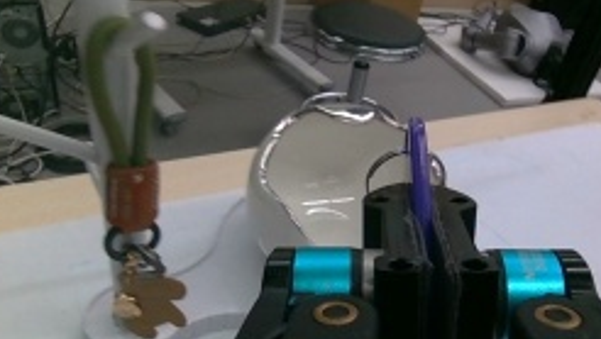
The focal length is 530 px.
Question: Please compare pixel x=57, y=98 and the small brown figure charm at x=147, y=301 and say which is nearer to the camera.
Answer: the small brown figure charm at x=147, y=301

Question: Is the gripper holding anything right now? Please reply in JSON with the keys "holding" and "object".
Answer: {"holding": true, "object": "thin purple item with a metal ring beside it"}

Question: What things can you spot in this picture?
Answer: I can see a green cord with a brown charm hanging from a white stand, a shiny white rounded container with a silvery rim, a black and blue gripper, a purple item, a table, a round stool and some cables.

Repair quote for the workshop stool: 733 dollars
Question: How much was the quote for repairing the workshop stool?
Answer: The repair quote was 733 dollars.

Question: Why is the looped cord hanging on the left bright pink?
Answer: It's green, not pink.

